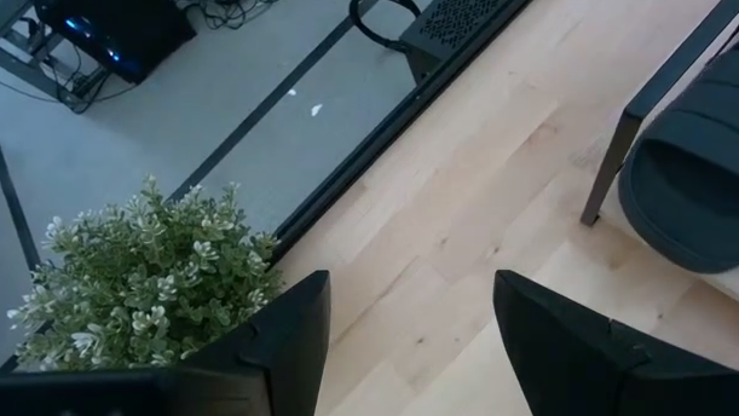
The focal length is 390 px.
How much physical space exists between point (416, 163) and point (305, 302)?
1.186 feet

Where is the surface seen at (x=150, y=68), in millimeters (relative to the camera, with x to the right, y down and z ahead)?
(-1199, -764, 2166)

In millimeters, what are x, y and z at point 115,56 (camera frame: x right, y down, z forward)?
(-1299, -775, 2024)

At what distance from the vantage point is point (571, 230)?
0.35m

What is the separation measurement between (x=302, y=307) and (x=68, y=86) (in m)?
2.83

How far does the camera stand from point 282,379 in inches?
2.59

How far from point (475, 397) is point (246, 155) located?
153.9 cm

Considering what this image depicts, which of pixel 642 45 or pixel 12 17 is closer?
pixel 642 45

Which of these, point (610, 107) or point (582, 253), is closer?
point (582, 253)

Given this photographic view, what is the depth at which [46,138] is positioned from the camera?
2.27 metres

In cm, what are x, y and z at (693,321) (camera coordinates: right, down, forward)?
(25.7, 9.0, 30.0)

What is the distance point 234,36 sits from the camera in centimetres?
201.2

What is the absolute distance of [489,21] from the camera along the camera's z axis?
17.60 inches

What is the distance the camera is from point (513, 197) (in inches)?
15.06

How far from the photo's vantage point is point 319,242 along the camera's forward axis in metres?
0.43

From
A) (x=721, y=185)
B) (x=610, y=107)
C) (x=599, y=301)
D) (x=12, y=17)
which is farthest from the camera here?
(x=12, y=17)

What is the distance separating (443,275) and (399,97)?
122.6 cm

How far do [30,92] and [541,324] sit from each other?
324.0 centimetres

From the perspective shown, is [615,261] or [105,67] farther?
[105,67]

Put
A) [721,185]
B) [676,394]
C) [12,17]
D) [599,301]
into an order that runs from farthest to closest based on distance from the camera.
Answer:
1. [12,17]
2. [599,301]
3. [721,185]
4. [676,394]

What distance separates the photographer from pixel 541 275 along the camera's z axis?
13.75 inches

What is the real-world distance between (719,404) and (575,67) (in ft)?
1.45

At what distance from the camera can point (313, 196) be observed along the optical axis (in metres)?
0.44
